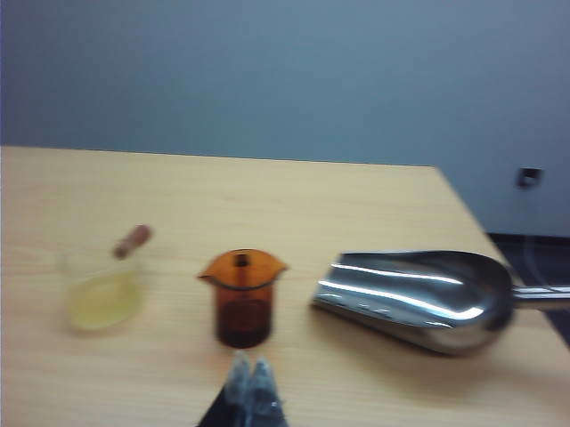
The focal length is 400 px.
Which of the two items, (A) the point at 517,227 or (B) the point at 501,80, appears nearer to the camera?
(B) the point at 501,80

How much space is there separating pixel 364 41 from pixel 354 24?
79 millimetres

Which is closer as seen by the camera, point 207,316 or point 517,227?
point 207,316

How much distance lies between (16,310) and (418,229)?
1.464 feet

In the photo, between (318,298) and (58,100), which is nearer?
(318,298)

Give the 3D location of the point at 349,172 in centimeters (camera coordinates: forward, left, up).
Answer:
(71.7, -10.5, 7.1)

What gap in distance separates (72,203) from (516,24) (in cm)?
178.8

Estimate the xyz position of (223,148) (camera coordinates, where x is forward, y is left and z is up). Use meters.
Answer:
(1.852, 0.307, 0.294)

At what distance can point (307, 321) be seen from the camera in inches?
14.12

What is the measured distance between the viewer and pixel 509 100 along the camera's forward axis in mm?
1777

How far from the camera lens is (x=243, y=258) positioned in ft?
1.137

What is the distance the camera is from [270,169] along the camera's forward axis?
2.341 feet

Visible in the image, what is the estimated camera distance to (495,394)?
29.5cm

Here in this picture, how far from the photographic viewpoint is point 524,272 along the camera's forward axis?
6.122 ft

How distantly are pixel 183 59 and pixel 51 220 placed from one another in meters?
1.351

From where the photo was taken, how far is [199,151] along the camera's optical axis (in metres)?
1.862

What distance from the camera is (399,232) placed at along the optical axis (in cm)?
51.7

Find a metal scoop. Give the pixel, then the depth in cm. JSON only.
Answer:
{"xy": [419, 298], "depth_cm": 36.2}
